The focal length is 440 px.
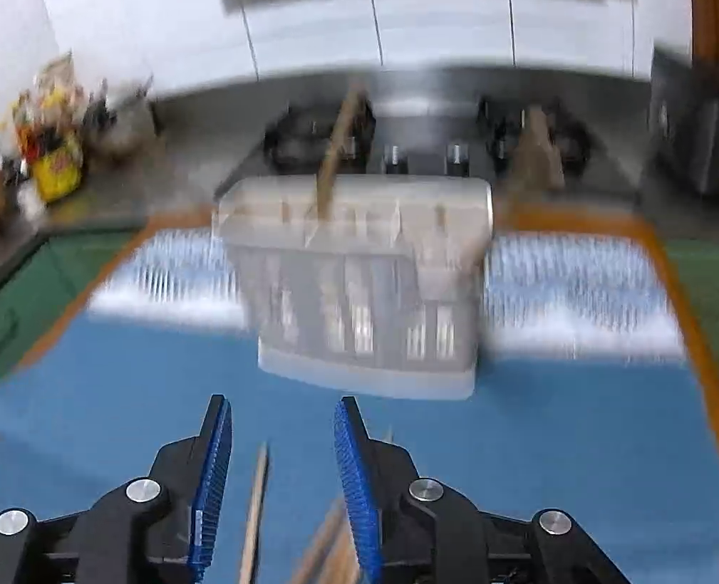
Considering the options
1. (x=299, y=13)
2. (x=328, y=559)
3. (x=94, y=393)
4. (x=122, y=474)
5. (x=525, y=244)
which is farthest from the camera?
(x=299, y=13)

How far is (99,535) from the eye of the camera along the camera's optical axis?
57 millimetres

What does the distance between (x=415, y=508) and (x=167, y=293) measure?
1.544ft

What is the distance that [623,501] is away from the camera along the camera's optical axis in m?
0.241

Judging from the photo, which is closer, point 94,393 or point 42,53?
point 94,393

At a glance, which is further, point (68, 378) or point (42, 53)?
point (42, 53)

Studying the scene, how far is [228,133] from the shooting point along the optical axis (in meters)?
1.033

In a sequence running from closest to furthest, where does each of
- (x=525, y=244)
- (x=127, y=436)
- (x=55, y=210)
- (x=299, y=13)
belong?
(x=127, y=436), (x=525, y=244), (x=55, y=210), (x=299, y=13)

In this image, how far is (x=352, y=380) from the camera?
0.359 meters

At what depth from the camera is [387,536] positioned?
73 millimetres

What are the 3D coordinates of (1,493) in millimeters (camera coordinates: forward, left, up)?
(276, 326, -194)

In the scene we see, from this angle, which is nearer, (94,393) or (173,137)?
(94,393)

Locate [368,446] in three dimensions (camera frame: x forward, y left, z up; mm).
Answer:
(99, -3, -36)

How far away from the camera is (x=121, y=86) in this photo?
0.956 metres

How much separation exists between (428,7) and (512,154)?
435 millimetres

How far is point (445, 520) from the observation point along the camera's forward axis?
0.236 feet

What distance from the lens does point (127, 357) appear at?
0.403 meters

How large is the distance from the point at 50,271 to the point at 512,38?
1.213 metres

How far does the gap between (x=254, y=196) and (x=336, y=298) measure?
110mm

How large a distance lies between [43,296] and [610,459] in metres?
1.041

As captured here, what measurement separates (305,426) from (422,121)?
0.790m

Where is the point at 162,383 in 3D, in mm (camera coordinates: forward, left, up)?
(373, 181, -86)

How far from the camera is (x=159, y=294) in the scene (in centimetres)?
48.0
